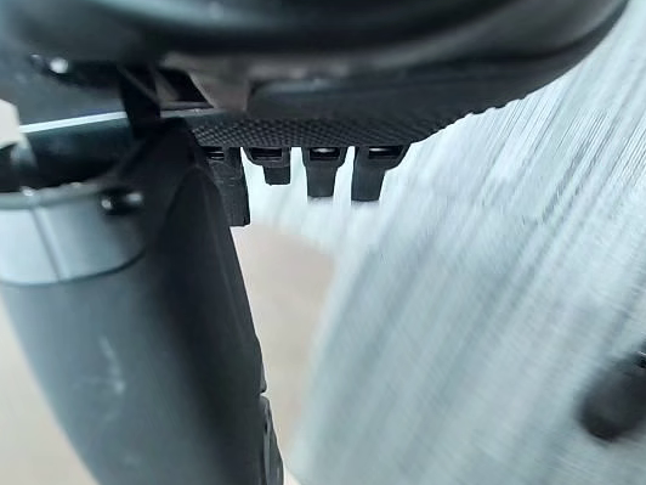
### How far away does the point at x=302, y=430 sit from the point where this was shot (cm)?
67.9 cm, roughly.

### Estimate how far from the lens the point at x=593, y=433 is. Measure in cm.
It's about 46.0 cm away.

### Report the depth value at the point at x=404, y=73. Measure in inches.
Depth: 2.1 in.

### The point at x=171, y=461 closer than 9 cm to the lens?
Yes

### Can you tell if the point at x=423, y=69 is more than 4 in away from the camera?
No

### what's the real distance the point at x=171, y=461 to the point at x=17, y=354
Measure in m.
Somewhere around 0.348 m.

